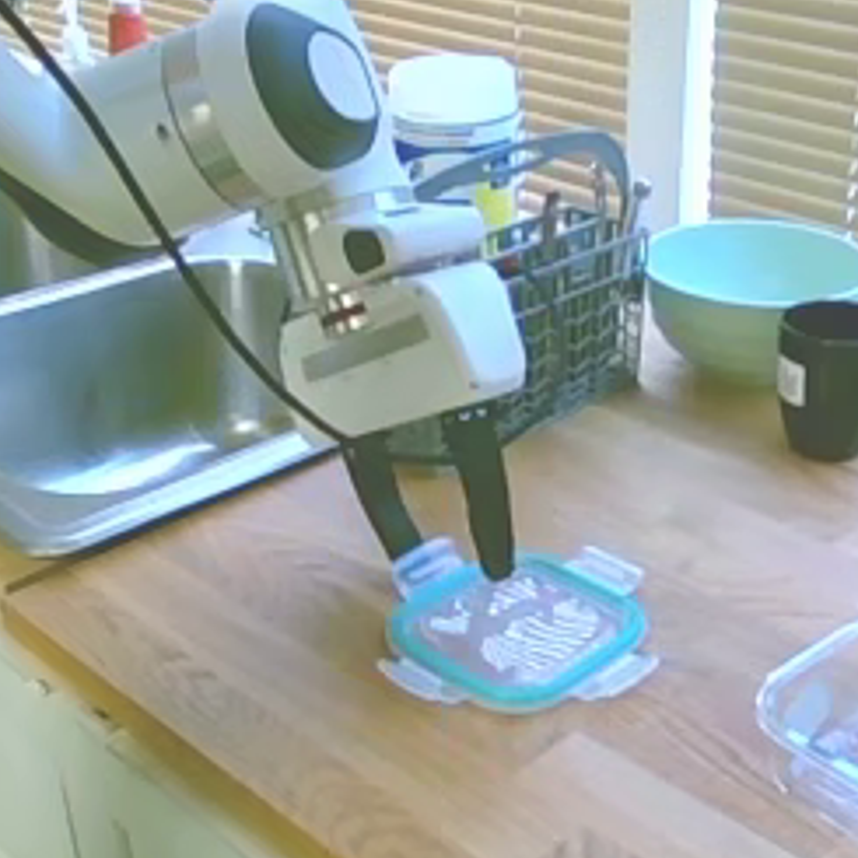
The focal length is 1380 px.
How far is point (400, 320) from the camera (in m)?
0.752
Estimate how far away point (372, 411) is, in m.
0.797
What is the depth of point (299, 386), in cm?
85.3
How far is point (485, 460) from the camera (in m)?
0.762
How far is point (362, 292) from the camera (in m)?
0.749
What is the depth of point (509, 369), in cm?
72.5
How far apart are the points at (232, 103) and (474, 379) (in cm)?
17.9
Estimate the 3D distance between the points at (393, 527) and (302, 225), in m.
0.190
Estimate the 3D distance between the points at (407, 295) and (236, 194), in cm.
10.2
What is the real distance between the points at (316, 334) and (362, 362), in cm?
4.6
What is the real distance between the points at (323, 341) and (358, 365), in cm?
3.9
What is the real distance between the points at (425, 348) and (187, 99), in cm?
17.3
